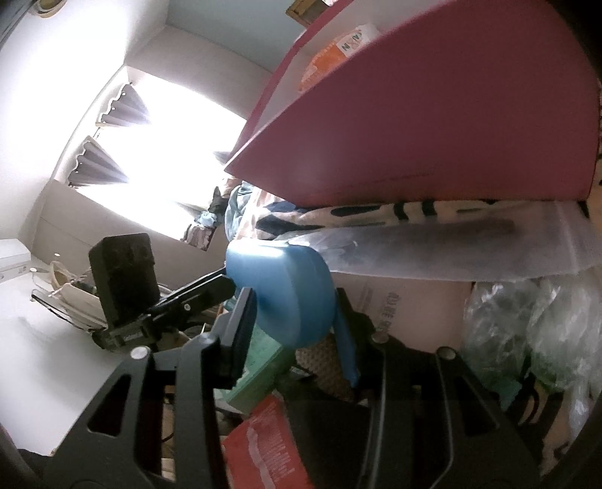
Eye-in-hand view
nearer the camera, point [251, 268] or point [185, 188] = point [251, 268]
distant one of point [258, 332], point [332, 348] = point [258, 332]
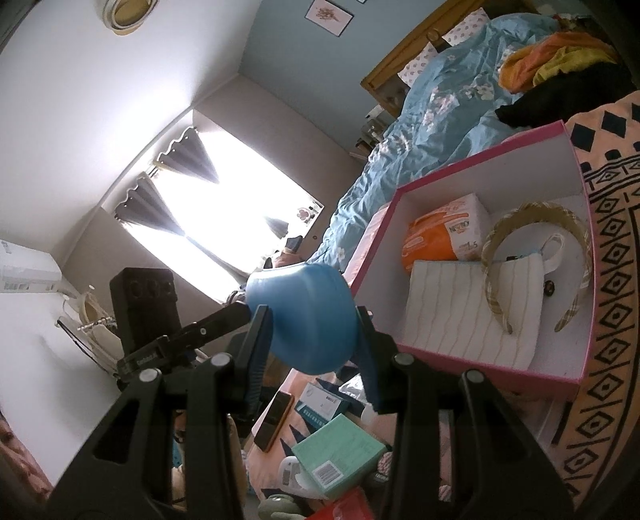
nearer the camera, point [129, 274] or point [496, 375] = point [496, 375]
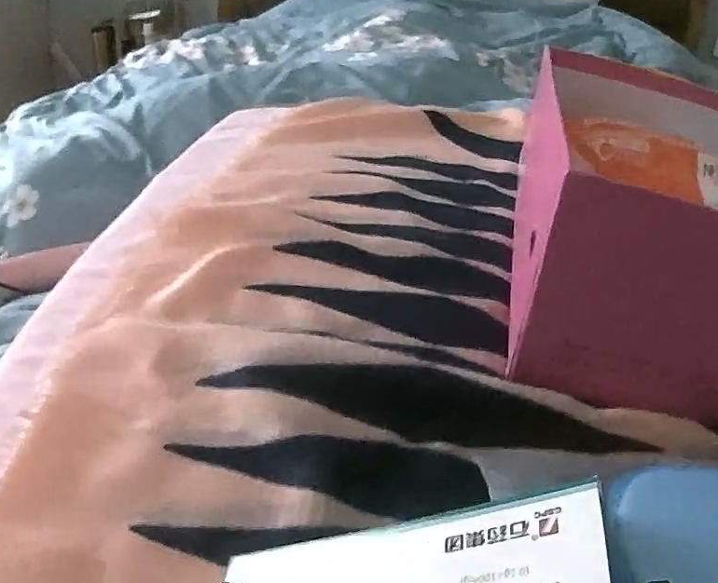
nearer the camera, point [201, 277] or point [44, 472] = point [44, 472]
